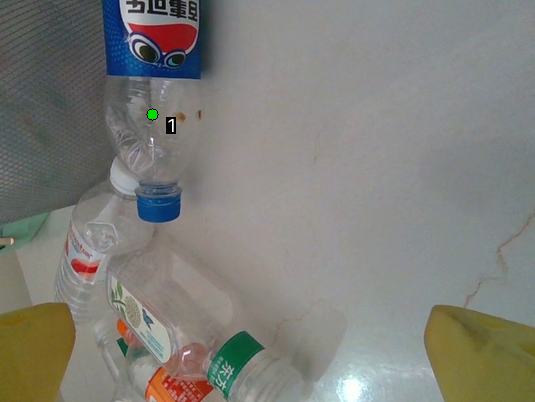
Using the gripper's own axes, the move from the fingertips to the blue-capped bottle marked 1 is 0.056 m left, 0.022 m up and 0.134 m forward.
